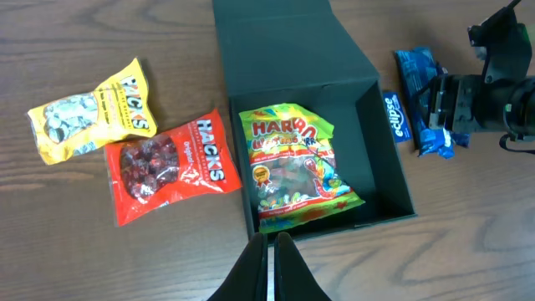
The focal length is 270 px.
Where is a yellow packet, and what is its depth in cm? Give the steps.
Location: (89, 119)
Edges: (32, 128), (147, 96)
Size in the image = √((147 - 32)² + (128 - 96)²) = 119 px
Physical size ≈ 15.3 cm
Depth = focal length × physical size / size in the image = 270 × 15.3 / 119 = 34.7 cm
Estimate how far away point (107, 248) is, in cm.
34.8
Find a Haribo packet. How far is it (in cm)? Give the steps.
Location: (303, 193)
Edges: (286, 103), (312, 219)
Size in the image = √((312 - 286)² + (219 - 103)²) = 119 px
Physical size ≈ 16.0 cm
Depth = focal length × physical size / size in the image = 270 × 16.0 / 119 = 36.3 cm
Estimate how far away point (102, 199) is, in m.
0.361
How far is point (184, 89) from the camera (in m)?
0.407
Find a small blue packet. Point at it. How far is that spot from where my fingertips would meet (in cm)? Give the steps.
Where the fingertips would meet: pixel (266, 246), depth ≈ 9.5 cm
Small blue packet: pixel (394, 109), depth ≈ 41.0 cm
Ahead = object depth - fingertip depth = 41.0 - 9.5 = 31.5 cm
Right of the fingertips ≈ 19.1 cm
Down from the fingertips ≈ -9.7 cm
Straight-line distance = √(ahead² + right² + down²) = √(31.5² + 19.1² + (-9.7)²) = 38.1 cm
